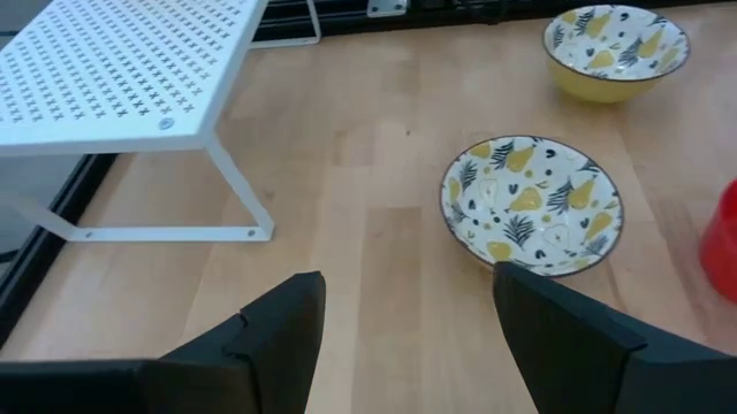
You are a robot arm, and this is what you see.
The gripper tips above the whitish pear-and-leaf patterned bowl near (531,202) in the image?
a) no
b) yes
a
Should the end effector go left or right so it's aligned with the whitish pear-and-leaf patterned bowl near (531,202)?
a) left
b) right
b
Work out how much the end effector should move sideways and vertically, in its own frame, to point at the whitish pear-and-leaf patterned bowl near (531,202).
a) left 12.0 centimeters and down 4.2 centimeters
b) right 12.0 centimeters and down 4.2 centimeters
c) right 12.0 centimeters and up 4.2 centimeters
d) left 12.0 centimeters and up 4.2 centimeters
b
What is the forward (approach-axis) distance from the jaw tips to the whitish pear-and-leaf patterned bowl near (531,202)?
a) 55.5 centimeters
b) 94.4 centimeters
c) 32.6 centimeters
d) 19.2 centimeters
d
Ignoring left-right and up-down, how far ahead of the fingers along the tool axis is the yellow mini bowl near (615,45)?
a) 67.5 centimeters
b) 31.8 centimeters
b
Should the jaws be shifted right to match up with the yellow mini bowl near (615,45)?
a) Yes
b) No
a
